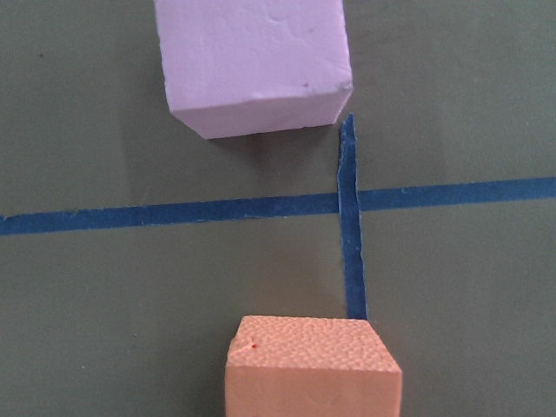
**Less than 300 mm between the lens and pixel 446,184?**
yes

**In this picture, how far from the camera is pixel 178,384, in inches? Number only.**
7.7

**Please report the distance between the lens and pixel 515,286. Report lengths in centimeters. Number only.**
19.3

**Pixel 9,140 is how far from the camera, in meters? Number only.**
0.196

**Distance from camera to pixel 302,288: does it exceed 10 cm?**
yes

